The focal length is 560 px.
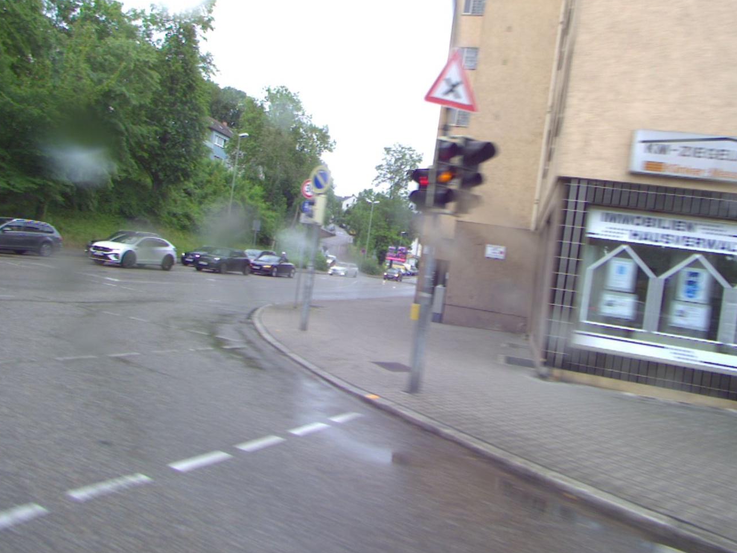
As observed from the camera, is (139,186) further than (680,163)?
Yes

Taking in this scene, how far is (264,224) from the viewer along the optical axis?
57784 millimetres

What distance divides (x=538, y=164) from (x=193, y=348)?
13319mm

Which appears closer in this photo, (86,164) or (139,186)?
(86,164)

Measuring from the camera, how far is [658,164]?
8.72 metres

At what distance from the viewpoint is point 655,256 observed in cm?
1502

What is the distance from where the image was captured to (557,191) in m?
9.40

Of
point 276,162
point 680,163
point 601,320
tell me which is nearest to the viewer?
point 680,163

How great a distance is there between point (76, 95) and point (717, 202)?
32268 millimetres

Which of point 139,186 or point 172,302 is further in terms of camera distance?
point 139,186

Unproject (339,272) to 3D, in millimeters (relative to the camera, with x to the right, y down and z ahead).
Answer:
(-2910, -462, 57825)

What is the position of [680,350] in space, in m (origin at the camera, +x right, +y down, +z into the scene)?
(4.98, 1.14, 9.00)

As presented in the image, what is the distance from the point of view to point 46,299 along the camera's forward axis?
12.2m

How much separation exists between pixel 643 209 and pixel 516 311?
9.68 m

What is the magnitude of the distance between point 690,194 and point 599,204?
1.33 m

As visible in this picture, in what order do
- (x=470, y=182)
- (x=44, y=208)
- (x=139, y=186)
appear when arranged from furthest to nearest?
(x=139, y=186), (x=44, y=208), (x=470, y=182)

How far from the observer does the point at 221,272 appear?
30.7 m

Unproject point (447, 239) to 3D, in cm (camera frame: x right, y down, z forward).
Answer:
(397, -178, 2830)

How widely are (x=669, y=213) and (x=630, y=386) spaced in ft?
8.97

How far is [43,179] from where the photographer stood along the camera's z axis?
97.5 feet

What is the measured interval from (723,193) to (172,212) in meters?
43.1

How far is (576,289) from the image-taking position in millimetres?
9212

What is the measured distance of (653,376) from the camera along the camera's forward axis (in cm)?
896
